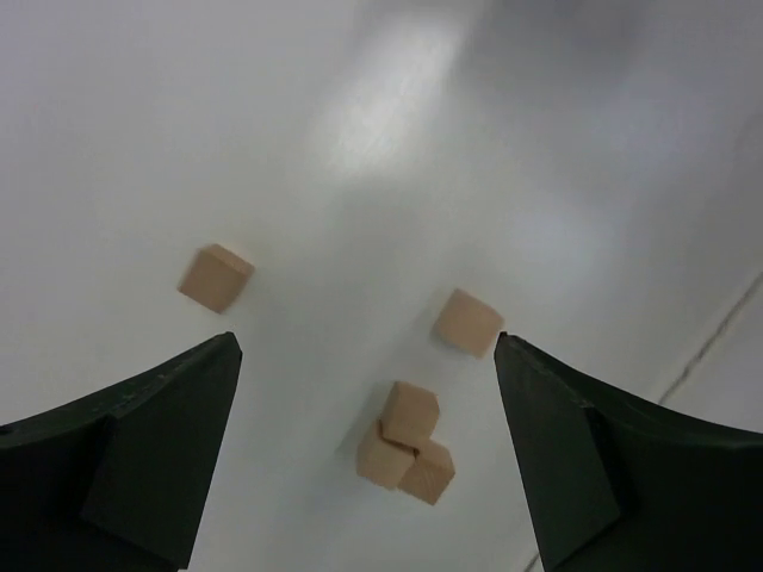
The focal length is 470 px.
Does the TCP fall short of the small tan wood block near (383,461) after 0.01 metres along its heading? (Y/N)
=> Y
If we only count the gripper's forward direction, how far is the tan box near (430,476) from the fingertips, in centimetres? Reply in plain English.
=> Along where the gripper points, the separation between its tips and the tan box near (430,476) is 2.2 centimetres.
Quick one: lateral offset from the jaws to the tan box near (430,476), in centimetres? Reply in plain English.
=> In the left-right direction, the tan box near (430,476) is displaced from the claw by 3.7 centimetres to the right.
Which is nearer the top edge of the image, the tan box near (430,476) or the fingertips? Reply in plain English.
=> The fingertips are nearer the top of the image than the tan box near (430,476).
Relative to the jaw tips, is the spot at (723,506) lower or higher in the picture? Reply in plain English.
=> The spot at (723,506) is lower in the picture.
